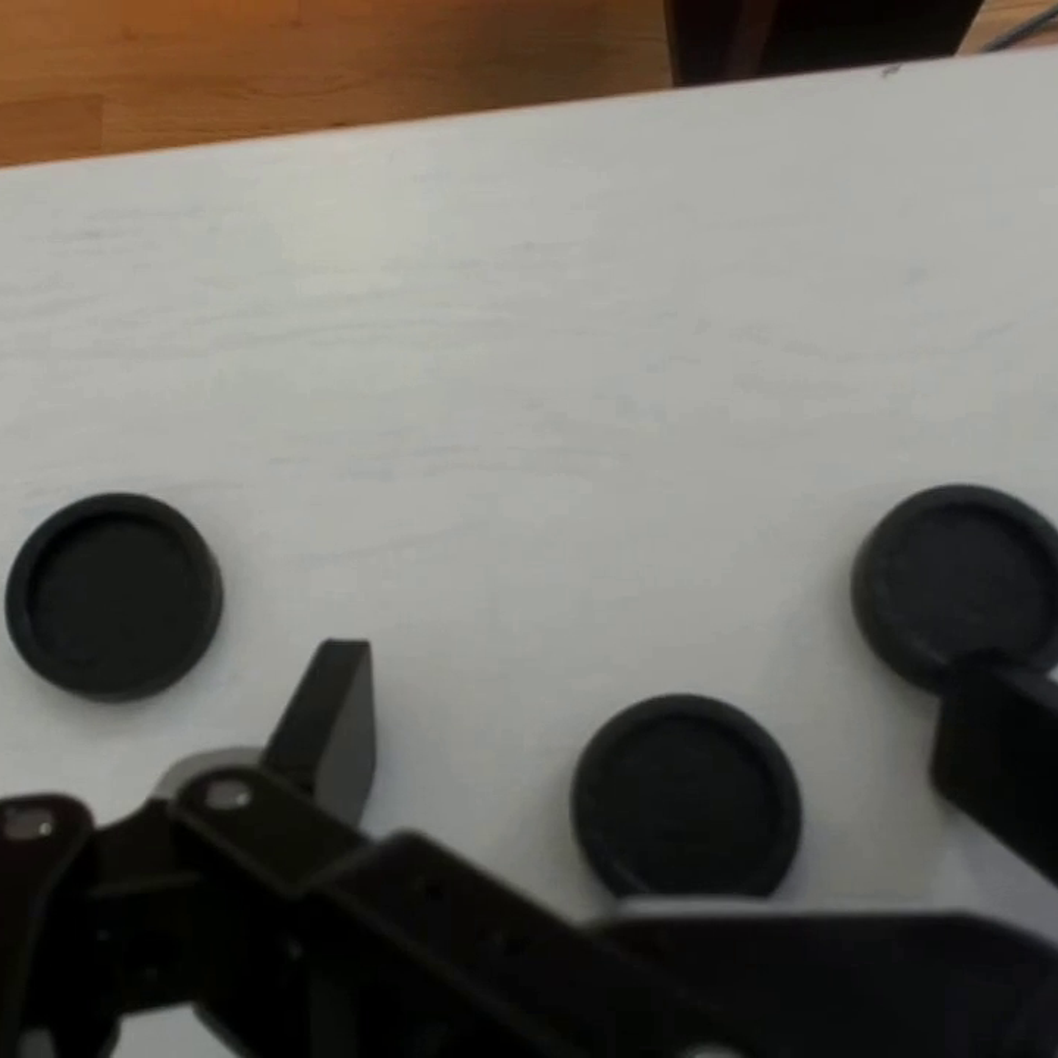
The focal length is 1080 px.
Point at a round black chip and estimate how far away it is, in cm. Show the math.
Pixel: (963, 582)
Edges: (948, 485), (978, 655)
Span in the image = sqrt((978 - 948)^2 + (655 - 485)^2) = 173 px
True span: about 2.5 cm
Depth = focal length * true span / span in the image = 1080 * 2.5 / 173 = 15.6 cm
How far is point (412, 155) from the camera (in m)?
0.190
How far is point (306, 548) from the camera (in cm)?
16.9
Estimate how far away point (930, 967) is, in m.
0.090
